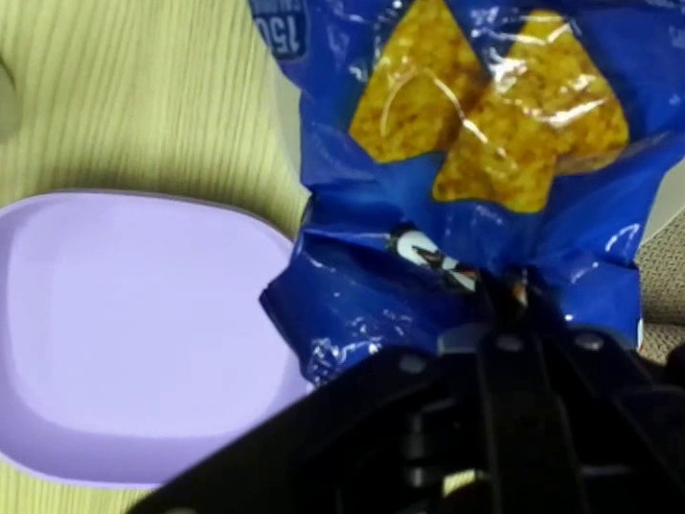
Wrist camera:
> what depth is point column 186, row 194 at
0.374 m
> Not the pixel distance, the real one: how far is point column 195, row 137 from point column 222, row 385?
0.159 m
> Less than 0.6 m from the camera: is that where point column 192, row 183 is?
Yes
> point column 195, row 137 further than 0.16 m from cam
Yes
